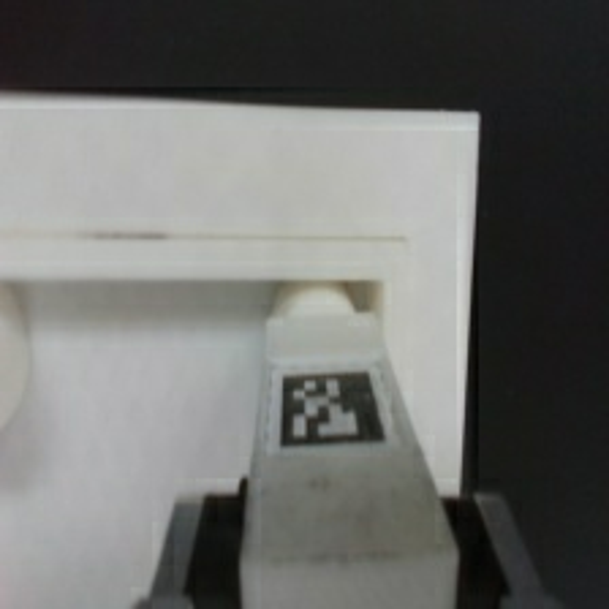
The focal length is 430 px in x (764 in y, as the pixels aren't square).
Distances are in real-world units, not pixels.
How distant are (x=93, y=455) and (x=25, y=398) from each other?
2.5 cm

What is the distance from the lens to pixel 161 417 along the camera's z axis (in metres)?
0.15

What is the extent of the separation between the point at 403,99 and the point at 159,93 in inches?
3.23

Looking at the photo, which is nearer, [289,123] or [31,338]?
[289,123]

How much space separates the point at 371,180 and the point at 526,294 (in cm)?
7.6

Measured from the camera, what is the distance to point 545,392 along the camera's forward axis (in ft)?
0.55

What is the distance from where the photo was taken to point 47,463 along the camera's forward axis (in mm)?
151

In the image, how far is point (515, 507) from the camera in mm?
173

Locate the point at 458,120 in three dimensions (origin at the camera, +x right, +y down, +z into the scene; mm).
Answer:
(42, -29, 122)

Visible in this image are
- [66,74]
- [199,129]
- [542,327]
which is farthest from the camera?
[542,327]

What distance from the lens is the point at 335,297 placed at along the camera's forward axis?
12.8 centimetres

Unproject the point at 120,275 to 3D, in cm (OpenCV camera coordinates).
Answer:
(-5.2, -0.4, 12.0)

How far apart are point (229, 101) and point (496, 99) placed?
9.2 cm

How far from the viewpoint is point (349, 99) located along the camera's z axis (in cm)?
14.6

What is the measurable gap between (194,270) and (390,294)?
0.06 metres

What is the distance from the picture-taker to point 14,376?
145 mm

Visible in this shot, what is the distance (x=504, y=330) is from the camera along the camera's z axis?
0.16 metres

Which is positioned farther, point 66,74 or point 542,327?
point 542,327

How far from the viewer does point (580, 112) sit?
153mm

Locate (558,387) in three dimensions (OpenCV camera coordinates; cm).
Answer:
(9.7, 1.9, 16.7)

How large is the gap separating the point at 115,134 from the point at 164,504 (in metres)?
0.08

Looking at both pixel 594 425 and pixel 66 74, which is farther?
pixel 594 425

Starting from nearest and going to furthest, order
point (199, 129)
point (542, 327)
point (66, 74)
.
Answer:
point (199, 129) → point (66, 74) → point (542, 327)
